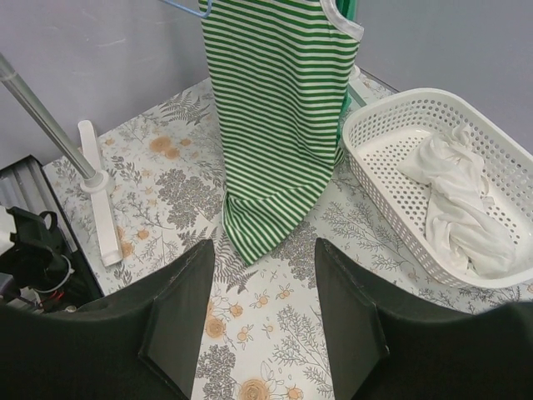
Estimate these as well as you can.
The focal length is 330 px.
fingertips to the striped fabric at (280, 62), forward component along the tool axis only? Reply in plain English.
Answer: Roughly 33.1 cm.
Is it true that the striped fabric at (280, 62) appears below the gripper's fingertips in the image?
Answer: No.
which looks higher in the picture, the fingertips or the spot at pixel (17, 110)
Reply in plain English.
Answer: In the picture, the spot at pixel (17, 110) appears higher than the fingertips.
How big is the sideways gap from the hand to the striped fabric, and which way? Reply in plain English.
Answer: I'd say 1.7 cm to the right.
